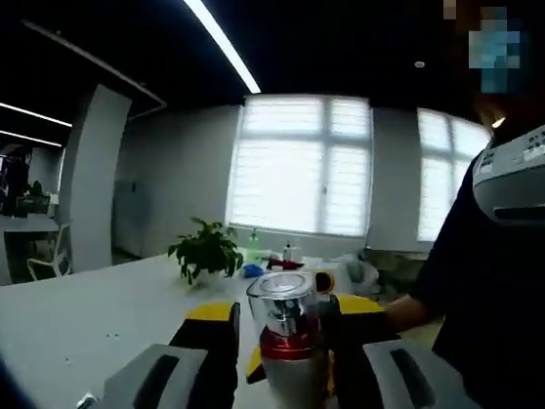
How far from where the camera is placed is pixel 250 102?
267.7cm

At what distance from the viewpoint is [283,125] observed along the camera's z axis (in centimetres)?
254.4

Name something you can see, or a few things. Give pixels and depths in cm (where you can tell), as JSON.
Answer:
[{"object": "red collar", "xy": [285, 344]}, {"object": "potted plant", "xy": [205, 251], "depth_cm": 94.6}]

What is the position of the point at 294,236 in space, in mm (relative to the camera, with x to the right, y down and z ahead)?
(255, 377, 2390)

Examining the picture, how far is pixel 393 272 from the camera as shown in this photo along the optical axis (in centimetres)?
190.2

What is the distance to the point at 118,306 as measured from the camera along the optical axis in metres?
0.58

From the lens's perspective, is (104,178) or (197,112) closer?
(104,178)

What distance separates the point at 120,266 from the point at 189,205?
180.5cm

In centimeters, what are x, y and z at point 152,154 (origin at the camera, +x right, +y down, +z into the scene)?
(-199.4, -81.3, 295.2)

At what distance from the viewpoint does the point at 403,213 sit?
2.12 metres

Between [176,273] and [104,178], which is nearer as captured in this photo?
[176,273]

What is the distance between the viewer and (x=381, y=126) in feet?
7.29

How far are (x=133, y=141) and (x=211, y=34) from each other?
2.81 m

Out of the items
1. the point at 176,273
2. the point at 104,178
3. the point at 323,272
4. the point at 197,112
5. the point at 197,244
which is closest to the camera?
the point at 323,272

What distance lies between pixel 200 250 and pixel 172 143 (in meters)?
2.59

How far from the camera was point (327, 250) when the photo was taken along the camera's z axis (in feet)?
7.53

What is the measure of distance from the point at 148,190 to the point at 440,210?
13.935 ft

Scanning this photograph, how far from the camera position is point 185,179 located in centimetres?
277.2
